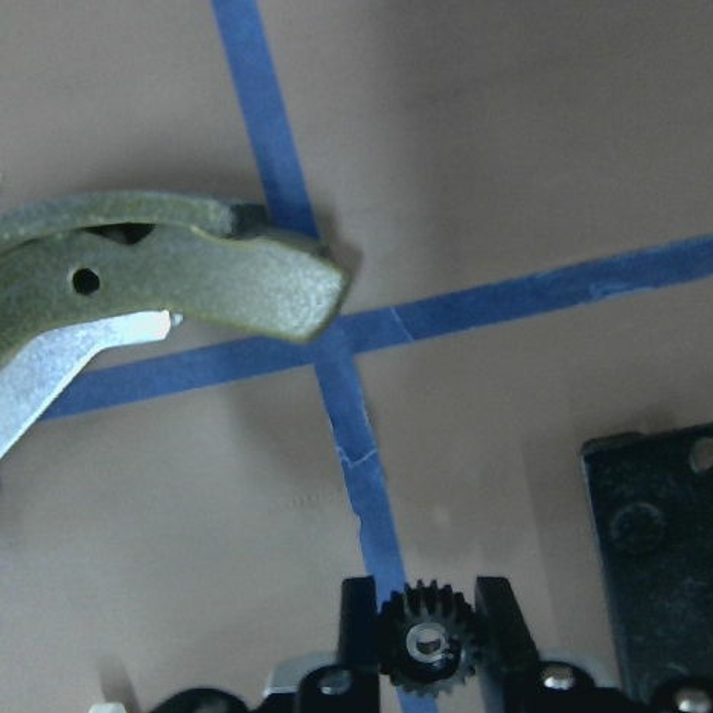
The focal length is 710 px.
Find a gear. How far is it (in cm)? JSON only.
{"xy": [428, 633], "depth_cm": 13.8}
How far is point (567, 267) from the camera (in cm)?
16.8
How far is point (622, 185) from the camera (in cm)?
16.3
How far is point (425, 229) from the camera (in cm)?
16.8
